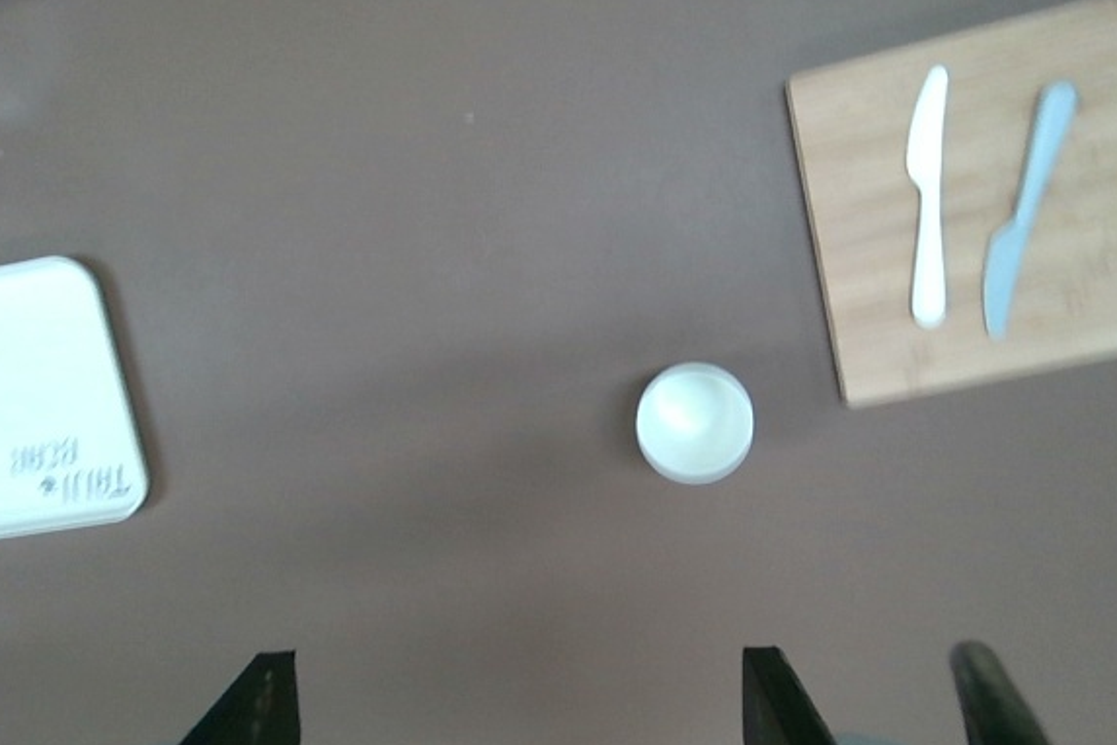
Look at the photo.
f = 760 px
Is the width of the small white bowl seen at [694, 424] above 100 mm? No
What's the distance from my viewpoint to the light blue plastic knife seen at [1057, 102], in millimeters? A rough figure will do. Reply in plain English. Seen from the camera, the light blue plastic knife seen at [1057, 102] lies at a depth of 513 mm.
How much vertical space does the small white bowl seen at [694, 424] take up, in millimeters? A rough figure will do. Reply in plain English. The small white bowl seen at [694, 424] stands 73 mm high.
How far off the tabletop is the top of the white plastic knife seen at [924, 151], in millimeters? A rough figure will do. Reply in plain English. Measured up from the tabletop, the highest point of the white plastic knife seen at [924, 151] is at 17 mm.
